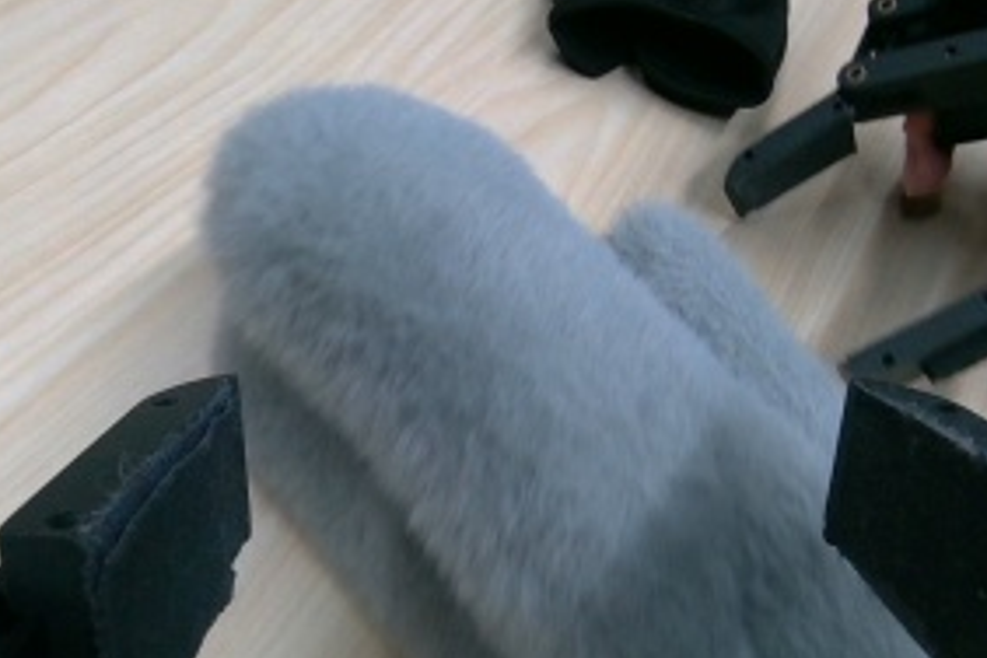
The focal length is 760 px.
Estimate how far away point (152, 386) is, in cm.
18.4
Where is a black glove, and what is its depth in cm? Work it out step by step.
Position in the image: (677, 12)
Edges: (554, 33), (785, 33)
Span in pixels = 785 − 554 = 231 px
Real span ≈ 8.6 cm
Distance = focal length × real span ÷ span in pixels = 760 × 8.6 ÷ 231 = 28.3 cm
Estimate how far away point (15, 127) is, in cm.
21.7
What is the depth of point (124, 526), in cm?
6.7
